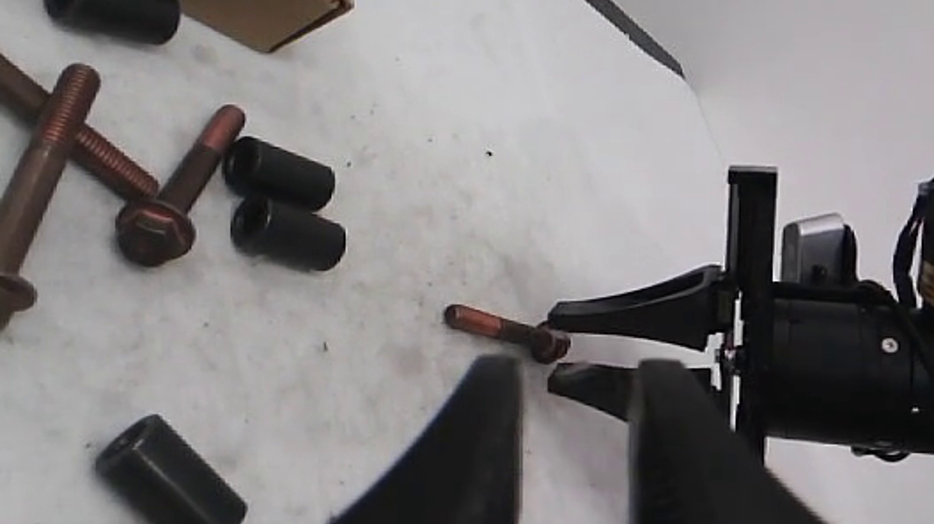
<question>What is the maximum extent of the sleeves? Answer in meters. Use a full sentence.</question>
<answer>The object referred to as the sleeves is roughly 0.04 meters long.</answer>
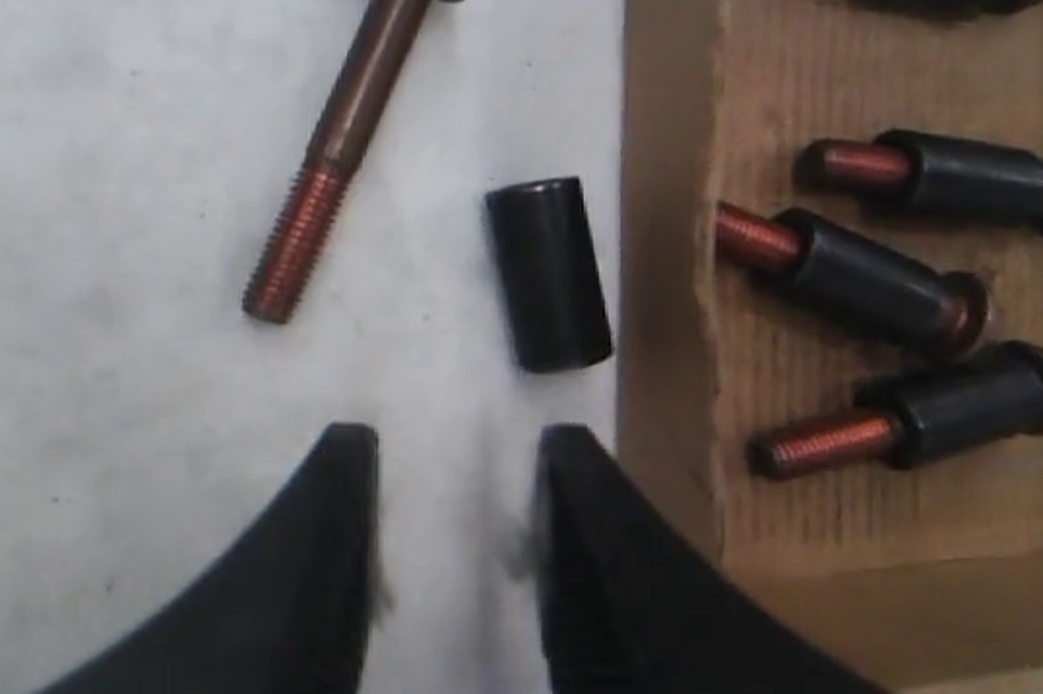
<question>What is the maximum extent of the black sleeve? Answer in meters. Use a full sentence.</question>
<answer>The object referred to as the black sleeve is roughly 0.03 meters long.</answer>
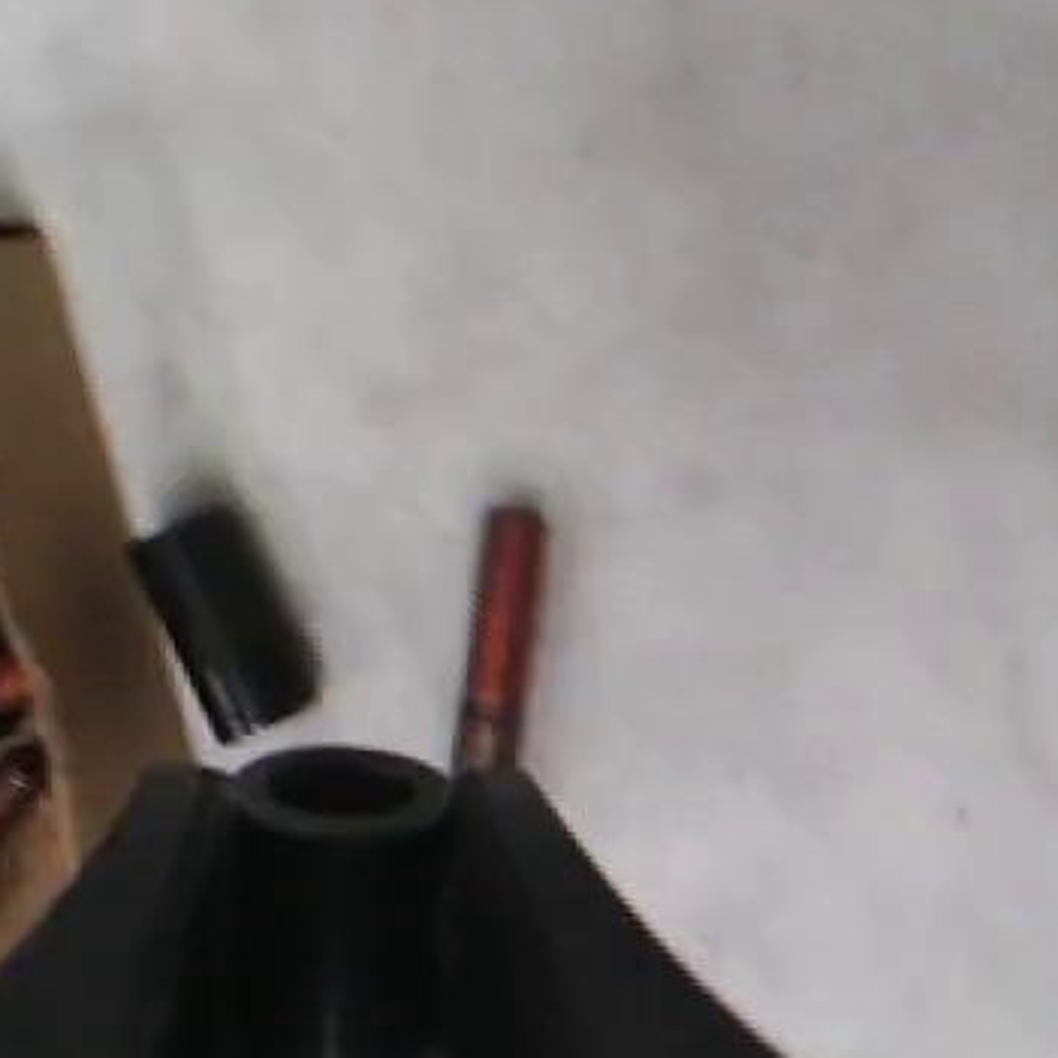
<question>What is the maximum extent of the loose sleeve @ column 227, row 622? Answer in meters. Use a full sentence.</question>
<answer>The object referred to as the loose sleeve @ column 227, row 622 is roughly 0.03 meters long.</answer>
